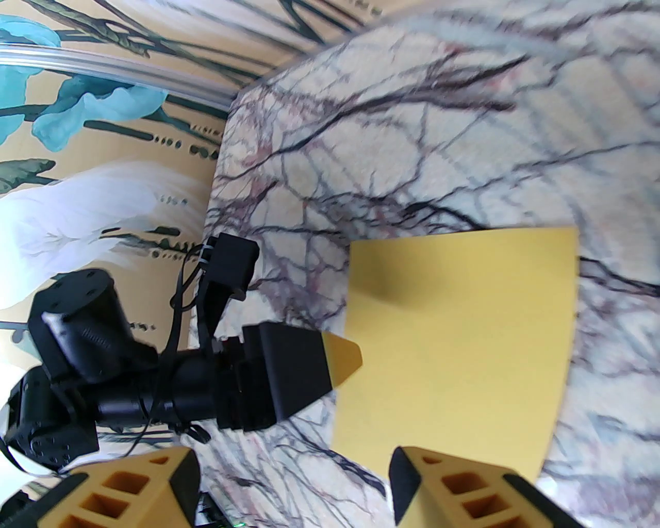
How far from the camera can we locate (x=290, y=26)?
372mm

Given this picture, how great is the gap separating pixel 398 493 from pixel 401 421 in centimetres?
17.2

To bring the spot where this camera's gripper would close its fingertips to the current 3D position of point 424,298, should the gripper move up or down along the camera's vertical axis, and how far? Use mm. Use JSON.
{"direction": "up", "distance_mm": 26}

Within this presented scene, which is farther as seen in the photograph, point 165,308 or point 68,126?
point 165,308

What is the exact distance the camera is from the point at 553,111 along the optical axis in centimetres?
15.8

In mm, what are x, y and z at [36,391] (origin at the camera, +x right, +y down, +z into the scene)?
(-195, 93, 185)

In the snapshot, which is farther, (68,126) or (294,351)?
(68,126)

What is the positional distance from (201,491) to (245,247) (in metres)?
0.53

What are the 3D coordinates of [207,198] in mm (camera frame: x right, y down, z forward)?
(-184, -137, 669)

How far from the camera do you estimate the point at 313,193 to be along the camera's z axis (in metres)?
0.36

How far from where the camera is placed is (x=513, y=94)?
183 millimetres

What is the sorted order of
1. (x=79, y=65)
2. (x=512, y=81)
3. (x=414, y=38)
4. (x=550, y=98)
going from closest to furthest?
(x=550, y=98) < (x=512, y=81) < (x=414, y=38) < (x=79, y=65)

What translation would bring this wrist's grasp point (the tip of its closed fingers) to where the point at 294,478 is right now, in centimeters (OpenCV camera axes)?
(-0.7, 18.4, 23.9)

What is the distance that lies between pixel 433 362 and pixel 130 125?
623mm

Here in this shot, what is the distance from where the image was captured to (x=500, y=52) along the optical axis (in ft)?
0.61

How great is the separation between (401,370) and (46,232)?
605 millimetres

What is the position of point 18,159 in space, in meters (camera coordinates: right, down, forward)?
(-0.506, -0.194, 0.435)

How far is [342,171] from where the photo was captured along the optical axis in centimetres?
32.5

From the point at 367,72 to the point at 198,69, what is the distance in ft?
1.22

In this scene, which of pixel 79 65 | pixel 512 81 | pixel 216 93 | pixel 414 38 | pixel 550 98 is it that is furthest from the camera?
pixel 216 93

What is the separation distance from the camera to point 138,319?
620 mm

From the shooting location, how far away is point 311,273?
34.7 centimetres

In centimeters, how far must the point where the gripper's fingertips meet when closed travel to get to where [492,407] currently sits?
15.7

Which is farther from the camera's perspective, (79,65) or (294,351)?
(79,65)

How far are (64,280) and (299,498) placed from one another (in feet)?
1.05

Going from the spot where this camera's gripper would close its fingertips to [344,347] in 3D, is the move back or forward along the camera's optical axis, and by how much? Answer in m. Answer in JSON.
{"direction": "forward", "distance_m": 0.118}

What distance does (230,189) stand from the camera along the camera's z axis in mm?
533
